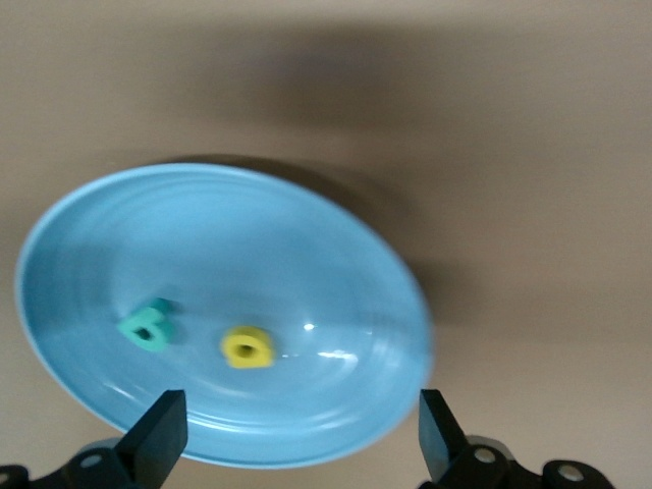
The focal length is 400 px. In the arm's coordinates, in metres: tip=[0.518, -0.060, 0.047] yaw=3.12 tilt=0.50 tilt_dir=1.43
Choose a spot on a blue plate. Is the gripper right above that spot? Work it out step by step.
Blue plate: at (240, 247)
Where the gripper would land: (314, 318)
Offset right in the image ≈ -0.033 m
Offset up in the image ≈ 0.042 m
Image right, in the arm's axes = (cos(yaw), sin(yaw)) = (cos(3.12), sin(3.12)) = (-1.000, 0.022)
Image up, in the arm's axes = (-sin(yaw), cos(yaw)) = (-0.022, -1.000)
Move = offset right × image right + offset up × image up = -0.033 × (-1.000, 0.022) + 0.042 × (-0.022, -1.000) = (0.032, -0.043) m
Goal = tip + move = (0.518, -0.060) + (0.032, -0.043) = (0.550, -0.103) m
Distance to move = √(0.032² + (-0.043)²) = 0.054 m
Lined up (within 0.02 m)? 0.054 ≥ 0.02, so no
